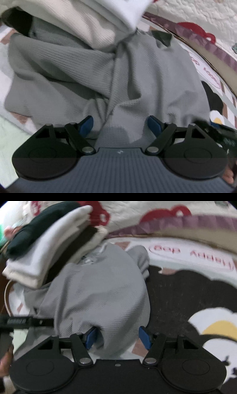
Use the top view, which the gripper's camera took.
**Let me know the depth of point column 208, row 95. [centimetres] Answer in JSON.**
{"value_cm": 30.2}

**How long would a straight line from the cream ribbed garment near column 88, row 25 to point column 208, row 95 be (centimetres)? Answer in JSON.**
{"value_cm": 40.8}

**Please tell me the depth of the cream ribbed garment near column 88, row 25 as seen from the camera. [centimetres] Answer in JSON.**
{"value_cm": 12.4}

**Point column 35, row 28 — depth (centimetres)? Answer in JSON.**
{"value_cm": 12.3}

**What's the z-distance of point column 82, row 68 from the camera (centimetres)? Answer in JSON.**
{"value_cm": 13.6}

**What's the depth to point column 132, row 95 (centimetres)? Answer in JSON.**
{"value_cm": 14.7}

**At what distance from the camera does point column 43, row 119 appear (centimetres)? Answer in JSON.**
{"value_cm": 12.9}

